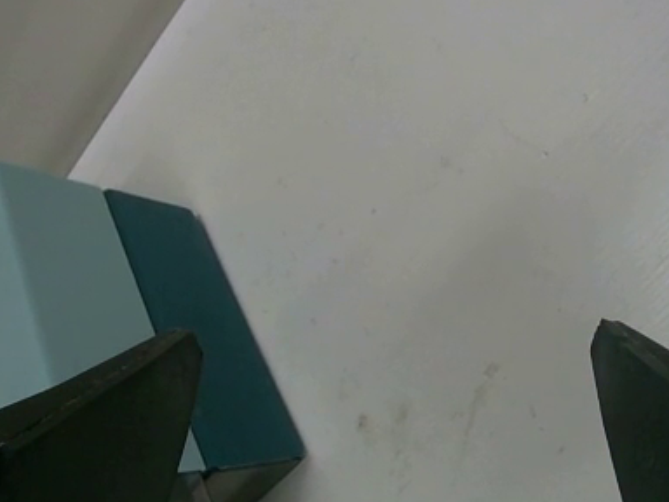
**Is the distance from the camera to the point at x=439, y=121 smaller than the distance from the camera to the point at x=197, y=6? Return JSON.**
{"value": true}

**Which has more distance from the camera: the point at x=540, y=157 or the point at x=162, y=384? Return JSON.**
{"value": "point at x=540, y=157"}

**Is the point at x=466, y=129 or is the point at x=326, y=150 the farther one from the camera? Return JSON.**
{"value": "point at x=326, y=150"}

